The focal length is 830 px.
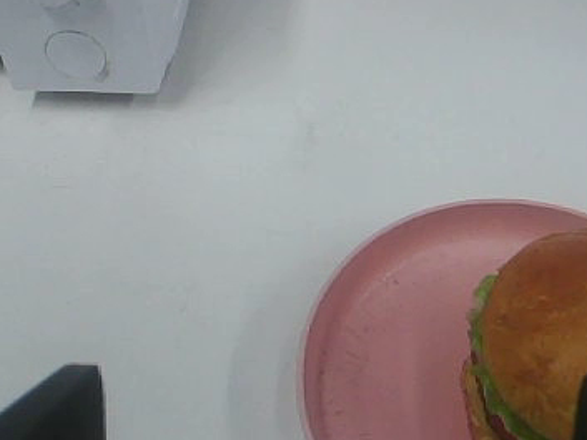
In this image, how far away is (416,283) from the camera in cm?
42.6

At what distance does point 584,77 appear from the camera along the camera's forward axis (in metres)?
0.55

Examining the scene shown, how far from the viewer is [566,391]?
0.918 feet

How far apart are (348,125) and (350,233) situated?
91 millimetres

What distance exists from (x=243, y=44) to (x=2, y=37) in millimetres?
160

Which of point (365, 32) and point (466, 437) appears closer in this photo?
point (466, 437)

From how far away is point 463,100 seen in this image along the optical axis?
53.8cm

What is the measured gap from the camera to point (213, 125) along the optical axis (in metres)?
0.53

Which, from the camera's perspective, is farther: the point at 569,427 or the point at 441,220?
the point at 441,220

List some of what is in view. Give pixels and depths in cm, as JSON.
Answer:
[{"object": "pink plate", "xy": [381, 391], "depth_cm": 38.8}]

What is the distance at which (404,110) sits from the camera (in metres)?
0.53

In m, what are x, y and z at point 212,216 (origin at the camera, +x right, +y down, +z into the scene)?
(-0.046, -0.002, 0.478)

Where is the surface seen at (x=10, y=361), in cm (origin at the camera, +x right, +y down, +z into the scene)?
(-13.8, 6.9, 42.0)

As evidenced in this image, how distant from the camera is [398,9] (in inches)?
23.95

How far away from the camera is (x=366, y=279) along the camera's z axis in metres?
0.42

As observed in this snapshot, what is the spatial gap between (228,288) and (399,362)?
102 mm

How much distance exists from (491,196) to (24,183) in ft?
0.90
